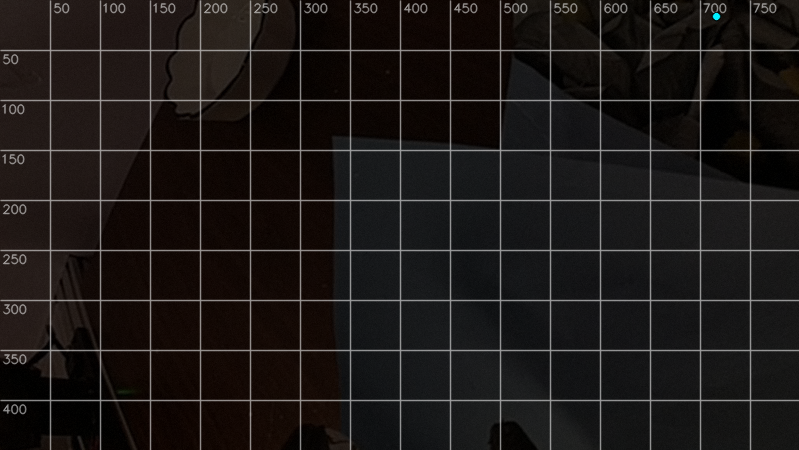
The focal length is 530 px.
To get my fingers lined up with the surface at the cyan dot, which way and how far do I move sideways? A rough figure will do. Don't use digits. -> Ten centimetres right.
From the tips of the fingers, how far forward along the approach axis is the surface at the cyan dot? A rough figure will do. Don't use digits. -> Eight centimetres.
